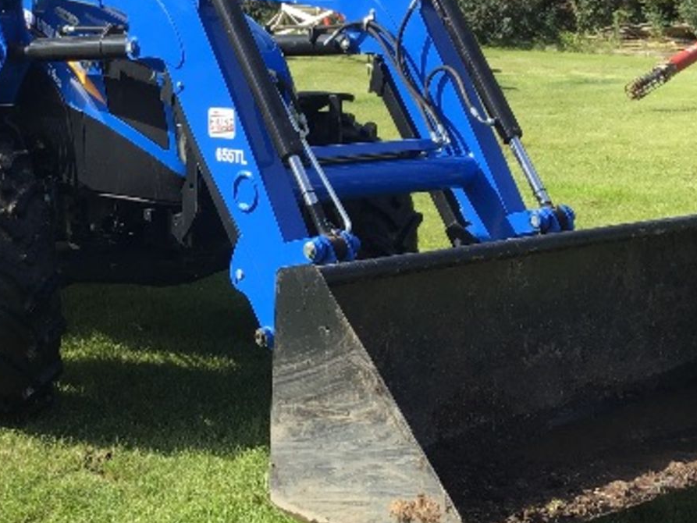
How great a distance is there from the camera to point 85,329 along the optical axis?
5.58m

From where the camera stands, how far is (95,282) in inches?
194

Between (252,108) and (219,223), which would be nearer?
(252,108)

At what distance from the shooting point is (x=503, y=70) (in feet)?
74.2

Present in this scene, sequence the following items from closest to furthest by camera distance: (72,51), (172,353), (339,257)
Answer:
(339,257)
(72,51)
(172,353)

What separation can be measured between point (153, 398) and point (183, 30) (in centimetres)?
153

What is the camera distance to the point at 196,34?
3805 mm

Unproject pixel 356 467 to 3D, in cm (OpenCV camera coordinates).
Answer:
(1, 49, 302)

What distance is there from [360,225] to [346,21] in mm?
815

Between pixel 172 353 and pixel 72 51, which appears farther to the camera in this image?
pixel 172 353

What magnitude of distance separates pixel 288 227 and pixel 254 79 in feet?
1.60

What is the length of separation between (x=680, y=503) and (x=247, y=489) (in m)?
1.31

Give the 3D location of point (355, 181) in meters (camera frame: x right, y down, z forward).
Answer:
(0.02, -0.26, 3.92)

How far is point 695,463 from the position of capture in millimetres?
3383

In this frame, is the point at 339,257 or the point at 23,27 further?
the point at 23,27

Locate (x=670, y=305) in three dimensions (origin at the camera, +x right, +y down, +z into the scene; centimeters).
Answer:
(105, 14, 419)

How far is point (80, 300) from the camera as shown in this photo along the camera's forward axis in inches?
238

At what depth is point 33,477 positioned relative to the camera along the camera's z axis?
153 inches

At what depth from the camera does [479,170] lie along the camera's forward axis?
167 inches

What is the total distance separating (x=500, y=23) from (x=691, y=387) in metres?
28.6

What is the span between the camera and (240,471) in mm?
4004

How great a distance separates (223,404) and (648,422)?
5.20 feet

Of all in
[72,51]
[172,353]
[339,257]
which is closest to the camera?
[339,257]
